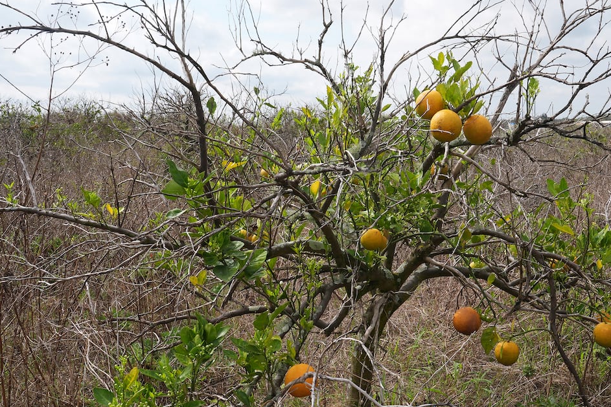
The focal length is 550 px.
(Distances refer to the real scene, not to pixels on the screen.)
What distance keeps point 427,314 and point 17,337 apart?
2.55 meters

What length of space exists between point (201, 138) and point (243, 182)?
73cm

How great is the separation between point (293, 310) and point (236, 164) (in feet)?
1.81

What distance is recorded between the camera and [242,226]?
205cm

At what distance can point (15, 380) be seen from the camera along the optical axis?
2974 mm

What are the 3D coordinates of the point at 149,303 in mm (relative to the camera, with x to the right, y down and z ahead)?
(-948, 616, 3430)

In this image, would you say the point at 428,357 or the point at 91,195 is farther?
the point at 428,357

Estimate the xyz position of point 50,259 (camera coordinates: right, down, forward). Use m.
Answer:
(-0.95, 0.21, 2.14)

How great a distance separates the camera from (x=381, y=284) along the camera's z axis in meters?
2.08

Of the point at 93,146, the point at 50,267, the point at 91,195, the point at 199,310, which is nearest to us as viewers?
the point at 91,195

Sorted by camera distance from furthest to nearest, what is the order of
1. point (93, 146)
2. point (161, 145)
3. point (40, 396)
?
1. point (93, 146)
2. point (161, 145)
3. point (40, 396)

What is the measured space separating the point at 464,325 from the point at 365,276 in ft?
1.32

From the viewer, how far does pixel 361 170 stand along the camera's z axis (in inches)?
58.1

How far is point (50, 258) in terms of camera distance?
2.12 meters

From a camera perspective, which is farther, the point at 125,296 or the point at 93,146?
the point at 93,146

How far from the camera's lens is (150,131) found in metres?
2.13

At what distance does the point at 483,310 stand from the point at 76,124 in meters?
9.65

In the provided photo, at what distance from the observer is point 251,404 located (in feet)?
5.21

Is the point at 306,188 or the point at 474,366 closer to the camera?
the point at 306,188

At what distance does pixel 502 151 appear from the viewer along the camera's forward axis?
217cm

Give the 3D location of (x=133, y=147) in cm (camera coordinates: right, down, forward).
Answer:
(-76, -25, 250)

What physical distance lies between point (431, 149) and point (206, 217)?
30.3 inches

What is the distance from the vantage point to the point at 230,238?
1655 mm
